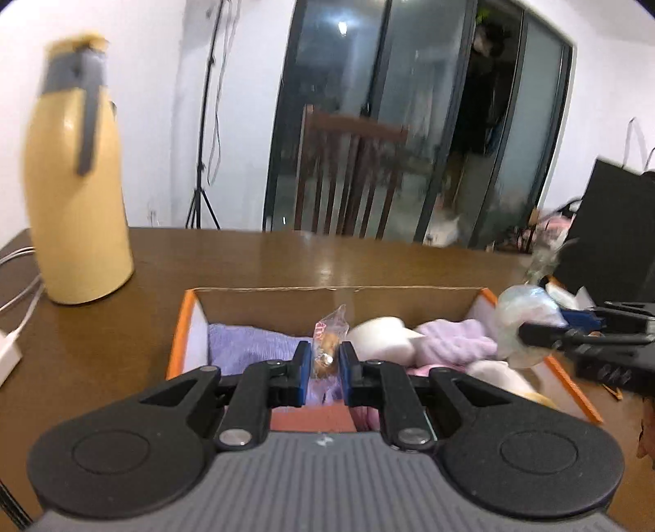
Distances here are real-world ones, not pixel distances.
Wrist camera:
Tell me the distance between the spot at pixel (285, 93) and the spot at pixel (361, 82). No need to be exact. 48 cm
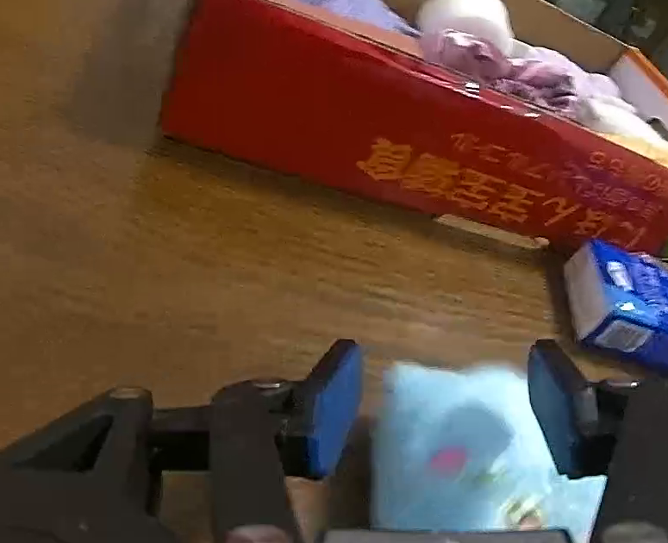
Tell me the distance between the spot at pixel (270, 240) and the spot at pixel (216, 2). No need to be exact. 9 cm
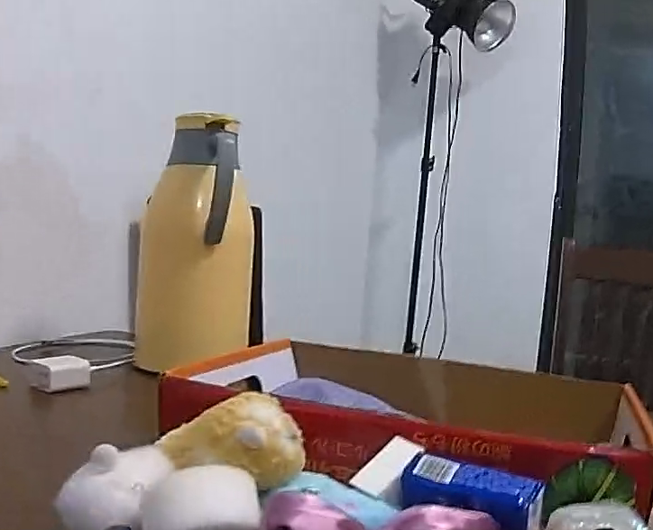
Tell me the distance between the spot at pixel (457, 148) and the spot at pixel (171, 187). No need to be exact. 154 cm
